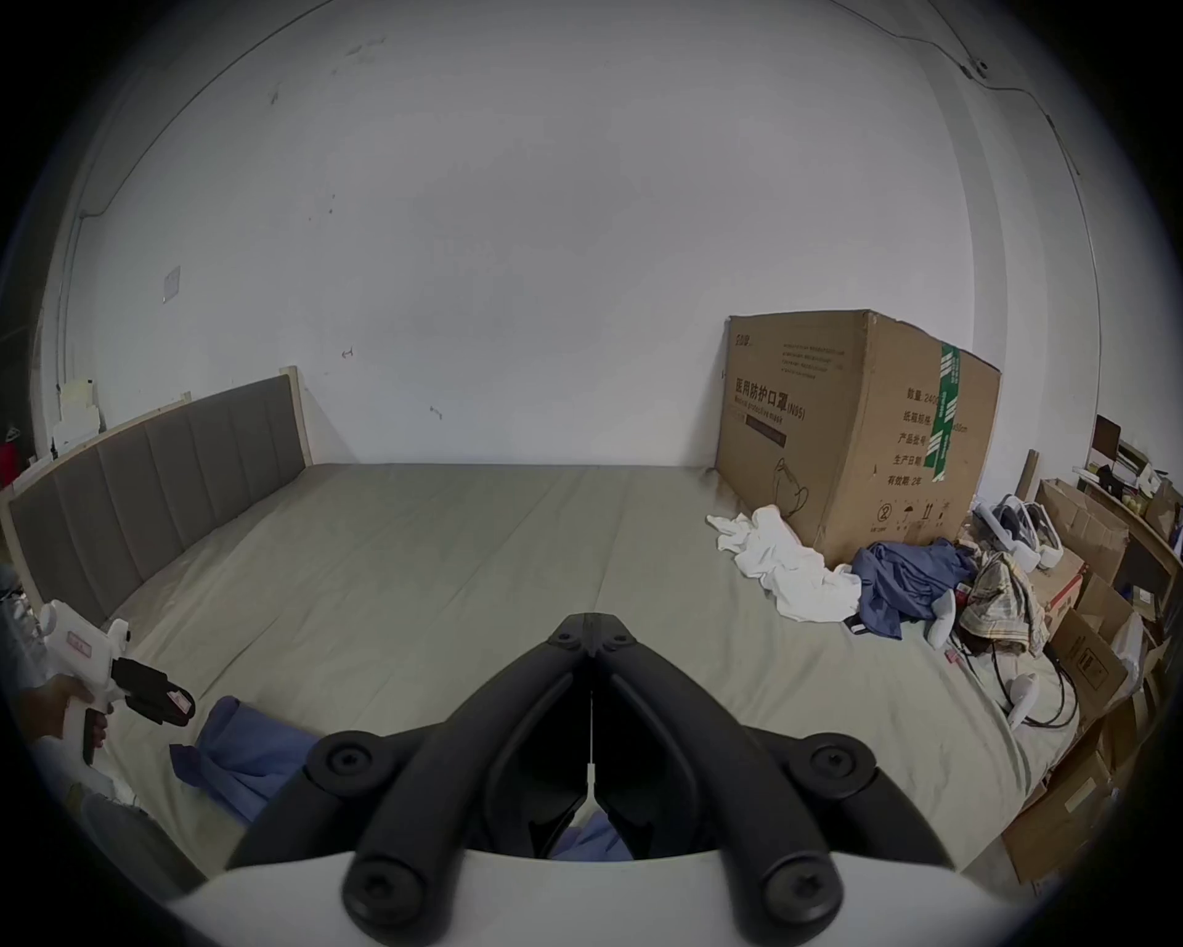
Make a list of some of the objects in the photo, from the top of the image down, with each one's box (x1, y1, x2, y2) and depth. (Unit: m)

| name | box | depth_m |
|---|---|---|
| large cardboard box | [716, 311, 1000, 567] | 0.468 |
| white cloth | [706, 505, 861, 622] | 0.611 |

